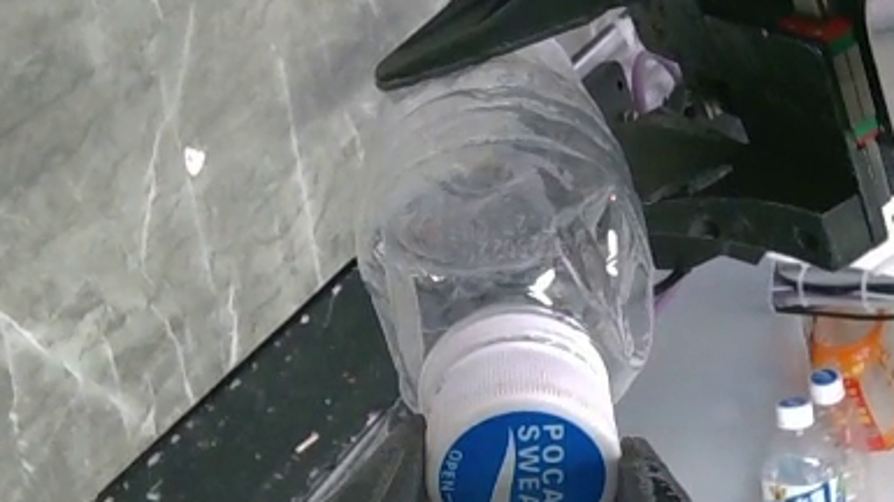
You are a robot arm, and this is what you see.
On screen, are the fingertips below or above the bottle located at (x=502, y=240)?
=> The fingertips appear below the bottle located at (x=502, y=240) in the frame.
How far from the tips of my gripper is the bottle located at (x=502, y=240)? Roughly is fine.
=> I'd put it at 4 centimeters.
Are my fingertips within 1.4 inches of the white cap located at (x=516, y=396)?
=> yes
